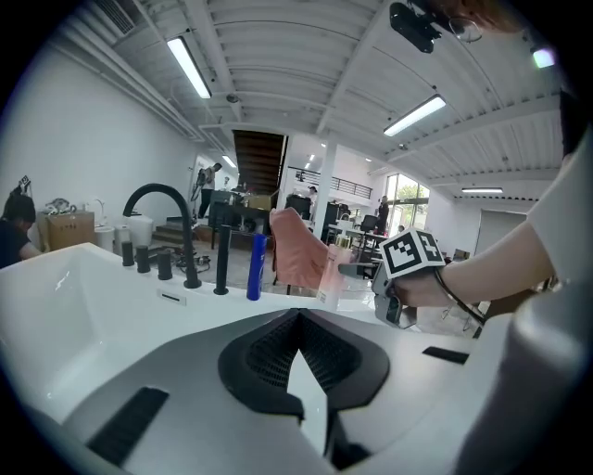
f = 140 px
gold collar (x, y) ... Not in this picture
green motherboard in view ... No
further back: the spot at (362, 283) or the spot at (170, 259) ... The spot at (362, 283)
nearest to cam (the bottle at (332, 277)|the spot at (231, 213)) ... The bottle at (332, 277)
